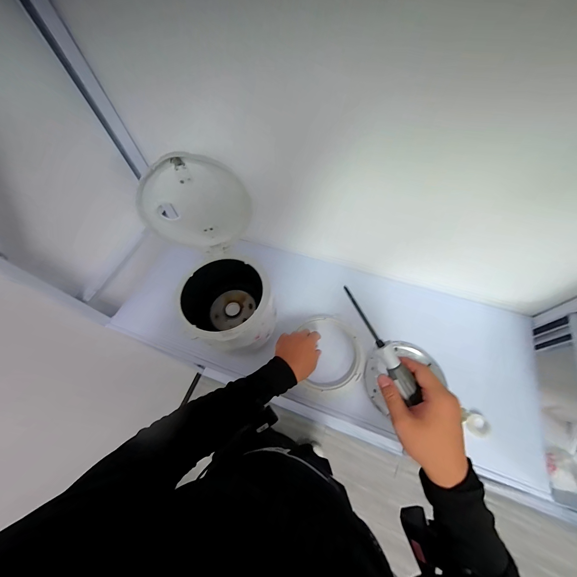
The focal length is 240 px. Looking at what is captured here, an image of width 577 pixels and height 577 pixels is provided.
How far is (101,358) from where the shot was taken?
1.539ft

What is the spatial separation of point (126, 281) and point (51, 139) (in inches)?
14.57

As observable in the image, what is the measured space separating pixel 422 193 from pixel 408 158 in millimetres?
105

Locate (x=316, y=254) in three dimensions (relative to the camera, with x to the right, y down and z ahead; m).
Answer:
(0.094, -0.114, 0.806)

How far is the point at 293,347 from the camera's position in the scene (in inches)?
20.67

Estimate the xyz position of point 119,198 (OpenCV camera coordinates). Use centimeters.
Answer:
(-56.1, -30.0, 80.6)

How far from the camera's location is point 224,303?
61.3cm

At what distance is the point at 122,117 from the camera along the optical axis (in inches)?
22.34

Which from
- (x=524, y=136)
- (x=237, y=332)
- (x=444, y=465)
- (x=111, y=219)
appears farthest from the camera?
(x=111, y=219)

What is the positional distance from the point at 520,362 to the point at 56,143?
47.85 inches

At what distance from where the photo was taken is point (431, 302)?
737mm

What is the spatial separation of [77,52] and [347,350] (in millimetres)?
821

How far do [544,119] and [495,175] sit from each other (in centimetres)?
12.1

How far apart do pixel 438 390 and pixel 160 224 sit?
1.788 feet

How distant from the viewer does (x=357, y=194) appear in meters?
0.762

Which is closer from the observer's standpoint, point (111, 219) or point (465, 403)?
point (465, 403)

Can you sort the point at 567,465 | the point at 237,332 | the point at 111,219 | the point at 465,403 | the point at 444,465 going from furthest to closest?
the point at 567,465 > the point at 111,219 > the point at 465,403 > the point at 237,332 > the point at 444,465

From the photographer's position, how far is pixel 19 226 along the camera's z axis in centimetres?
50.8

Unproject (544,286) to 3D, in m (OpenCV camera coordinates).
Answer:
(0.607, -0.004, 0.575)

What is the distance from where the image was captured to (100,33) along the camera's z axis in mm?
478

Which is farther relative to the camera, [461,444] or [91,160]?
[91,160]

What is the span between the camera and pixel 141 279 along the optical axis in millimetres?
752

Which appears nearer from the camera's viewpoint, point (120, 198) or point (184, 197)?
point (184, 197)
